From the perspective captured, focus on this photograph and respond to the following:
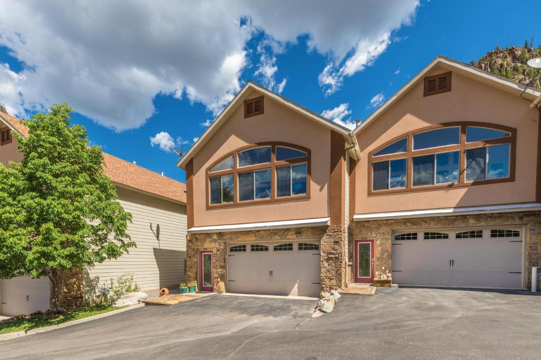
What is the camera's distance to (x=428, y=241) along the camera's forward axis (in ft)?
39.3

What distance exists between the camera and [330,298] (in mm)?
9594

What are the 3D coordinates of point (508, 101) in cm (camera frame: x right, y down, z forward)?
(951, -315, 1106)

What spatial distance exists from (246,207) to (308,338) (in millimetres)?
7565

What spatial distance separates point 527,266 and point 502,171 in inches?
145

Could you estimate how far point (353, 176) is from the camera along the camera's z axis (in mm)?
13266

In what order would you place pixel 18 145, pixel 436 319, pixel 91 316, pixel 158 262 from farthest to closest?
pixel 158 262
pixel 18 145
pixel 91 316
pixel 436 319

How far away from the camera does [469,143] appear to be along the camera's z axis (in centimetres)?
1139

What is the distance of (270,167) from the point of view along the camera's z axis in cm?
1291

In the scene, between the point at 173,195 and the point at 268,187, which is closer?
the point at 268,187

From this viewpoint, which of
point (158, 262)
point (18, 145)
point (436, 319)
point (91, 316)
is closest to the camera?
point (436, 319)

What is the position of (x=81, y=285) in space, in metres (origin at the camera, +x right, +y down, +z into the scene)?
(-8.38, 4.67, 12.26)

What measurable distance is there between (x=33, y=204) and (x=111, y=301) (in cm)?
598

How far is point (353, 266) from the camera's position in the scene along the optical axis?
12711mm

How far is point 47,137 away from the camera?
1024cm

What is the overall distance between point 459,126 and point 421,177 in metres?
2.57

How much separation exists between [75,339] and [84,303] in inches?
205

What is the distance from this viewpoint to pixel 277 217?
41.2ft

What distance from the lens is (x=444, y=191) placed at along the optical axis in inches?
458

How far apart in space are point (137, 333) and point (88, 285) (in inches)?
251

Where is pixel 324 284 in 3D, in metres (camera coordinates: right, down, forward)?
(2.18, 4.25, 11.19)

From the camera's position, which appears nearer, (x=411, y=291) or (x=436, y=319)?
(x=436, y=319)

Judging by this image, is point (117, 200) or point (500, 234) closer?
point (500, 234)
